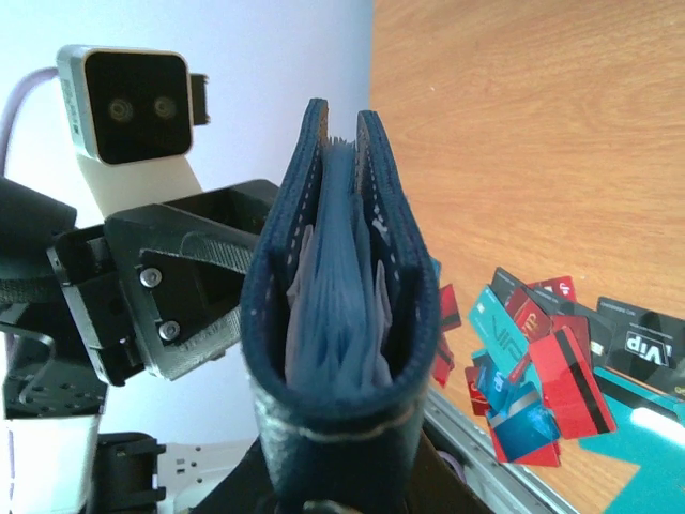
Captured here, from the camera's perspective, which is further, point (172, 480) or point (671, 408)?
point (172, 480)

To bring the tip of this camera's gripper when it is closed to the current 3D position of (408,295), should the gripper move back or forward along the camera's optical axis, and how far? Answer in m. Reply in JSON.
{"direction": "back", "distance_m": 0.039}

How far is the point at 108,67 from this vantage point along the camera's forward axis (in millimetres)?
158

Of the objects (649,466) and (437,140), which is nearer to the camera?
(649,466)

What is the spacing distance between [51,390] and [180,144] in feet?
0.580

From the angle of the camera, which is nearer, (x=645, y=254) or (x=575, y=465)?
(x=645, y=254)

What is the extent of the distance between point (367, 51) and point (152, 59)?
690mm

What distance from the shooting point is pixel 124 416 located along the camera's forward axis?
0.725 m

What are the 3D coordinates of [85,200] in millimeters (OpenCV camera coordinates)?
(-390, -82, 641)

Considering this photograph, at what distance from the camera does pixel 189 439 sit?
775 millimetres

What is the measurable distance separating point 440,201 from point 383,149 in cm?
47.8

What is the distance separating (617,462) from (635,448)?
0.023m

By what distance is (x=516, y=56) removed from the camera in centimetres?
40.7

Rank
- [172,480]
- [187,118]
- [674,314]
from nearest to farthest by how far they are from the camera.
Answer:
[187,118]
[674,314]
[172,480]

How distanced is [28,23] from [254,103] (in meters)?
0.332

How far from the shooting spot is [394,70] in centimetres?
63.7

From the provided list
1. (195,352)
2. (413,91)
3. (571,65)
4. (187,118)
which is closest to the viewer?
(195,352)

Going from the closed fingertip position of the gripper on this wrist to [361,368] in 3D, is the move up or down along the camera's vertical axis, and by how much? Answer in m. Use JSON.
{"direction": "up", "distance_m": 0.020}

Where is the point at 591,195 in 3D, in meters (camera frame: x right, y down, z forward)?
(0.204, -0.047, 0.338)

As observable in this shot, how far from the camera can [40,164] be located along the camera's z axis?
613mm

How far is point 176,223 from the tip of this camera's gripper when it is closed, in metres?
0.084

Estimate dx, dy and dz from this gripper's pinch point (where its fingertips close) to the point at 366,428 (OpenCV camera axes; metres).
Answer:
(0.002, -0.015, -0.051)

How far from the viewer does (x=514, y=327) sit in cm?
41.9

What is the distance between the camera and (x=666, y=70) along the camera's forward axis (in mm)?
283

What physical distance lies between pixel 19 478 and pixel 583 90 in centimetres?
54.6

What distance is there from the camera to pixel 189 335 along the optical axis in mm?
154

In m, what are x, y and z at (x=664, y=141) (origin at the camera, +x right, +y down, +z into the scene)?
(0.223, -0.077, 0.285)
